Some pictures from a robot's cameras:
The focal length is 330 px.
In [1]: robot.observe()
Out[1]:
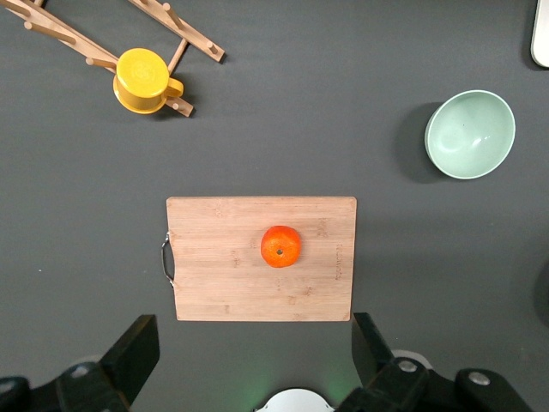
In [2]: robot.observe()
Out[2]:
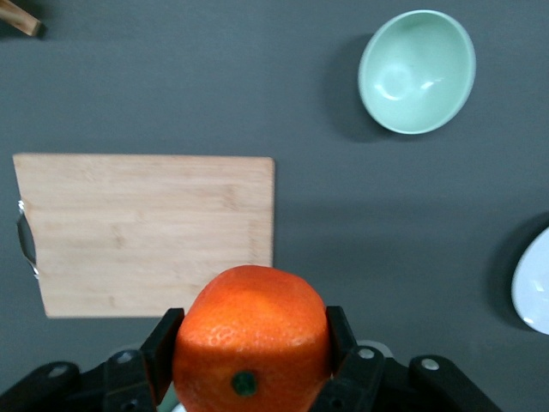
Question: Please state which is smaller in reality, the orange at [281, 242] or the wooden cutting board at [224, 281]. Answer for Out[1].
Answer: the orange

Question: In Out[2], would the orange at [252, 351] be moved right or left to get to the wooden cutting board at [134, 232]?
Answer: left

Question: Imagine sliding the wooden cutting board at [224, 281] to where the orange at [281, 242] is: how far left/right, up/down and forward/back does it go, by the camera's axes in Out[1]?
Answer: right 10.3 centimeters / up 7.9 centimeters / back 8.0 centimeters

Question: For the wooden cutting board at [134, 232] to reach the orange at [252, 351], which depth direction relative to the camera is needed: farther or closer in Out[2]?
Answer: closer

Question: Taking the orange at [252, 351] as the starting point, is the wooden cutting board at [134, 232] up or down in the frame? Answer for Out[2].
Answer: up

